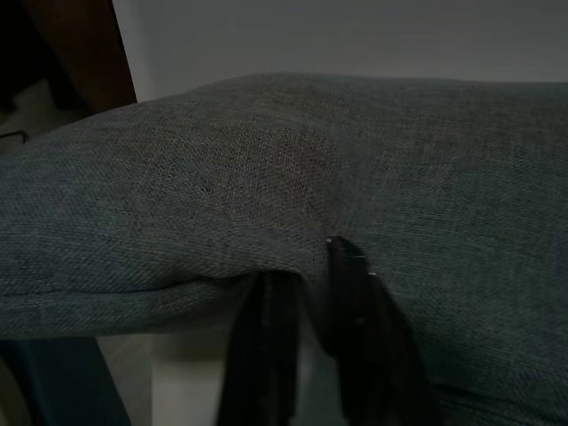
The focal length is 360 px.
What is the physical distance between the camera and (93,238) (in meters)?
0.08

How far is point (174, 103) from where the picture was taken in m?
0.12

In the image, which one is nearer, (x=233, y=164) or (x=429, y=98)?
(x=233, y=164)

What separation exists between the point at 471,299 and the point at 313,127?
6.9cm

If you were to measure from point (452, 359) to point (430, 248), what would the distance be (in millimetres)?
31

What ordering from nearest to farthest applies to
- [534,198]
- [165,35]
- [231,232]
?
[231,232] → [534,198] → [165,35]

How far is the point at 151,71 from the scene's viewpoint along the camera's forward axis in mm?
275

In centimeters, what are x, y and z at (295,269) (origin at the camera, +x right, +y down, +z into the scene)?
(0.2, 1.3, 8.3)

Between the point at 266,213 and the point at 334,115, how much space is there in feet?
0.20

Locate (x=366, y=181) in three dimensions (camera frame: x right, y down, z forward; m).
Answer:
(0.027, -0.010, 0.119)

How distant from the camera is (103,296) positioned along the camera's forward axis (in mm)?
82

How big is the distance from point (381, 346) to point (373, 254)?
0.127 ft

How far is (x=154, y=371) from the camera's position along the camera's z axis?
0.639 feet

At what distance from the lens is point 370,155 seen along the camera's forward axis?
0.12m

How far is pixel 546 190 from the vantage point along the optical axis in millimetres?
112

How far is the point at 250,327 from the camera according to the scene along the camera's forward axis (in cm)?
7.1

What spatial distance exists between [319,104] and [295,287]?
7.9 centimetres

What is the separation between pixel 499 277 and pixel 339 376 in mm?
53

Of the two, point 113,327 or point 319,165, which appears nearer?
point 113,327

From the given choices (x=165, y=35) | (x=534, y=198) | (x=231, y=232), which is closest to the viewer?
(x=231, y=232)

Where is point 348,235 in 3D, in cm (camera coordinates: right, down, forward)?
(1.9, 0.7, 10.8)

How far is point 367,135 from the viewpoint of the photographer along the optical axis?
0.426 ft

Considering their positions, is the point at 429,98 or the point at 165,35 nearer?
the point at 429,98
